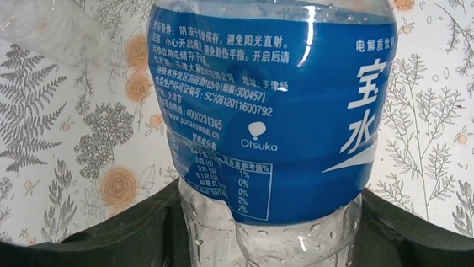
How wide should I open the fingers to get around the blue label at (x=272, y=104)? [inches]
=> 2.0 in.
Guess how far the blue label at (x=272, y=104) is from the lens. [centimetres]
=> 6.2 cm.
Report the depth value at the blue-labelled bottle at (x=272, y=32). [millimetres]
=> 58 mm.
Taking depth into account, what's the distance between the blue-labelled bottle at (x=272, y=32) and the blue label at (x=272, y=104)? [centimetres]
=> 1.3 cm.
